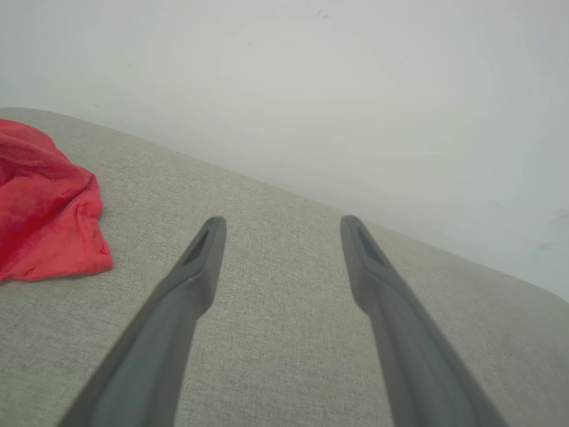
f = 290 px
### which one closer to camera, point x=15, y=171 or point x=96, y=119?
point x=15, y=171

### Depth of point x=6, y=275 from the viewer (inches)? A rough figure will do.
8 in

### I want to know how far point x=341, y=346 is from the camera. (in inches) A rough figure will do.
10 in

